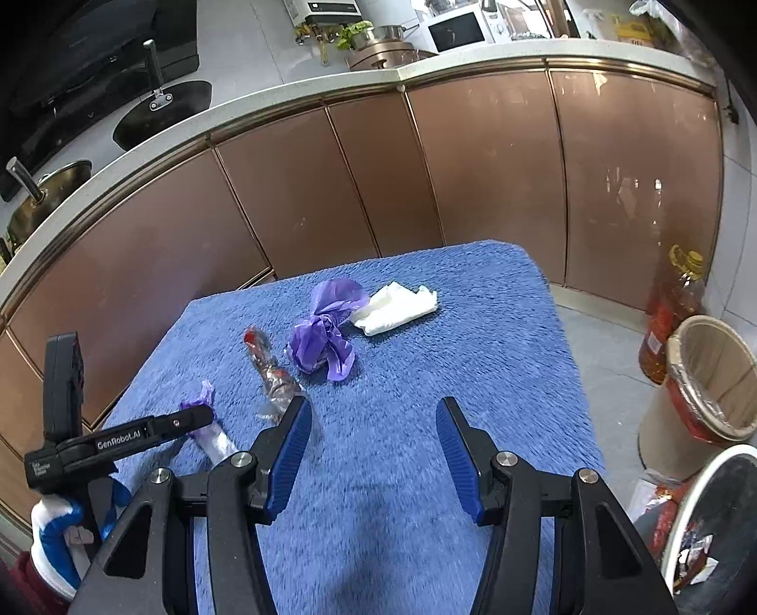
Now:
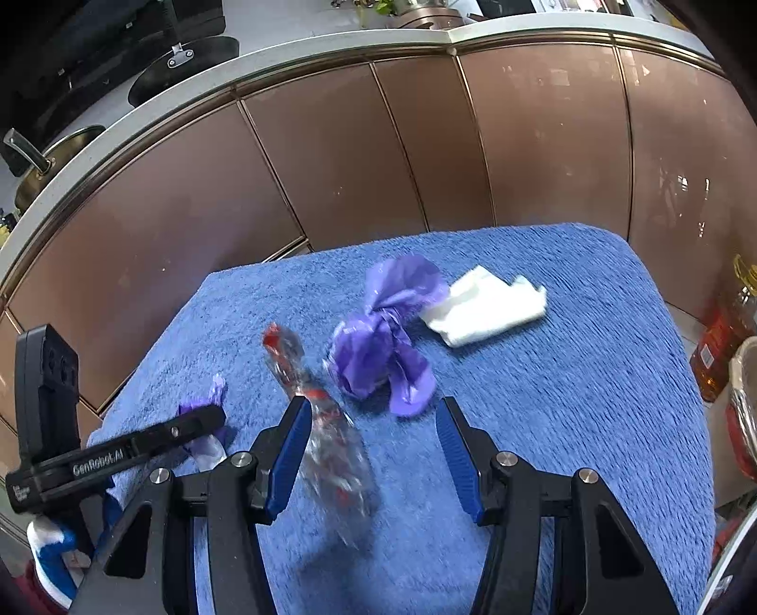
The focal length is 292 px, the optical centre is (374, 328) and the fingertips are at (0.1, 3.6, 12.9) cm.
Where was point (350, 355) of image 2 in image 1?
[299, 341]
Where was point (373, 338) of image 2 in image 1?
[312, 330]
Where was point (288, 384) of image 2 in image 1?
[261, 368]
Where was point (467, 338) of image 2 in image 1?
[378, 329]
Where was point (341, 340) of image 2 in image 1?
[293, 333]
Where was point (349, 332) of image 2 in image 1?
[298, 326]
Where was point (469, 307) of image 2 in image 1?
[383, 310]
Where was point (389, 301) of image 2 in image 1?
[325, 309]
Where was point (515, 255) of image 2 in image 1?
[425, 271]
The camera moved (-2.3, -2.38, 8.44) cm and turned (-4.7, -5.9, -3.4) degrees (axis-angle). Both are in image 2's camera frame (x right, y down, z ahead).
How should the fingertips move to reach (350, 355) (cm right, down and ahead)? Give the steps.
Same point in image 1: (299, 341)
Lens distortion: small
Corrected for the turn = (299, 341) rotated by (4.7, 5.9, 3.4) degrees = (330, 314)
Disparity in y = 314 − 355 = -41 px
Pixels from centre = 314 − 328 = -14 px
Depth = (focal length × move down − pixels from centre × move ahead) / disparity = (292 × (-2.38) − (-14) × 8.44) / (-41) = (-694.96 − (-118.16)) / (-41) = -576.8 / (-41) = 14.1 cm
Right of the camera = (x − centre x) × depth / focal length = (350 − 374) × 14.1 / 292 = -1.2 cm
Down from the camera = (y − centre y) × depth / focal length = (355 − 328) × 14.1 / 292 = 1.3 cm
Offset = (right, down, depth) − fingertips = (-1.2, 1.3, 14.1) − (0.1, 3.6, 12.9) = (-1.3, -2.3, 1.2) cm
Between the fingers? no
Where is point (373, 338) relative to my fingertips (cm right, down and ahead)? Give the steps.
Same point in image 1: (312, 330)
Lens distortion: small
Corrected for the turn = (312, 330) rotated by (4.7, 5.9, 3.4) degrees = (343, 303)
Disparity in y = 303 − 338 = -35 px
Pixels from centre = 303 − 328 = -25 px
Depth = (focal length × move down − pixels from centre × move ahead) / disparity = (292 × (-2.38) − (-25) × 8.44) / (-35) = (-694.96 − (-211)) / (-35) = -483.96 / (-35) = 13.8 cm
Right of the camera = (x − centre x) × depth / focal length = (373 − 374) × 13.8 / 292 = 0.0 cm
Down from the camera = (y − centre y) × depth / focal length = (338 − 328) × 13.8 / 292 = 0.5 cm
Offset = (right, down, depth) − fingertips = (0.0, 0.5, 13.8) − (0.1, 3.6, 12.9) = (-0.1, -3.1, 0.9) cm
Between the fingers? no
